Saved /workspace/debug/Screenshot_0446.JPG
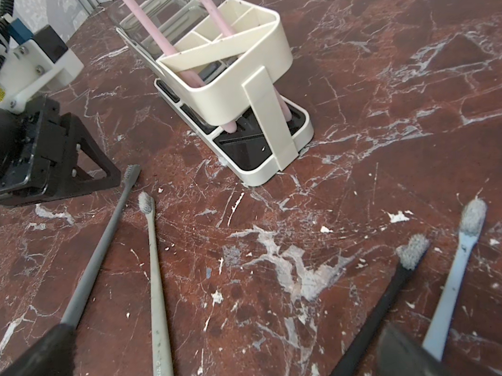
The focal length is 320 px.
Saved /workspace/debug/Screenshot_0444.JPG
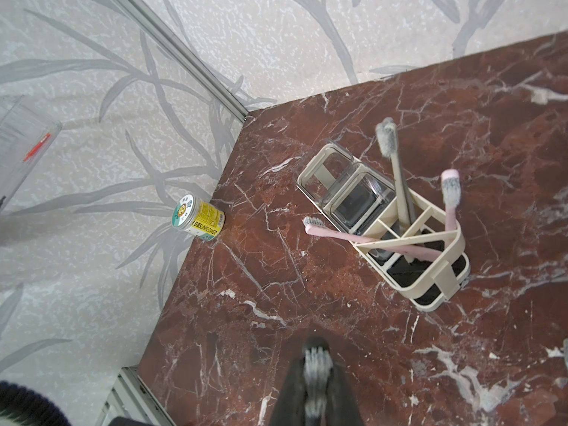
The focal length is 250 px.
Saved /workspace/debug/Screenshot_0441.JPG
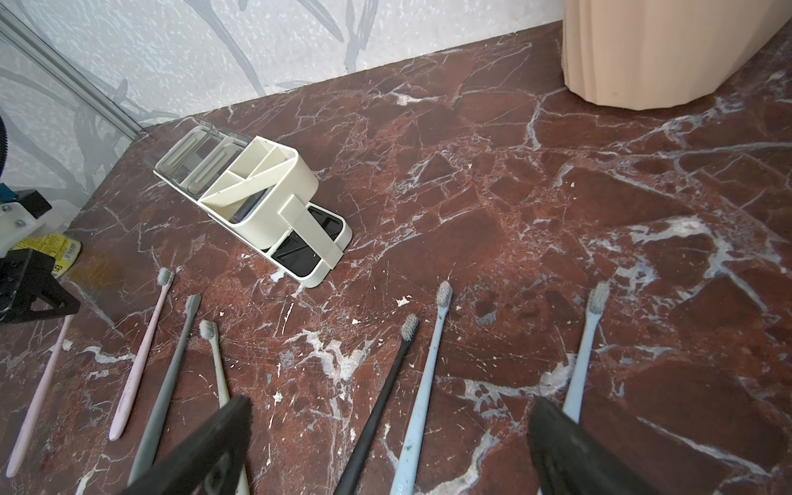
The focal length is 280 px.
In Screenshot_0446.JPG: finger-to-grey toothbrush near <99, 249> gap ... 0.25 m
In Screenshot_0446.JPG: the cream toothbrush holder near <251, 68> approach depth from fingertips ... 0.15 m
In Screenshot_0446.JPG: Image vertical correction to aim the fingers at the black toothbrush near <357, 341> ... down
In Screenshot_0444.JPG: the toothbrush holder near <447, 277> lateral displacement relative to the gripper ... 0.13 m right
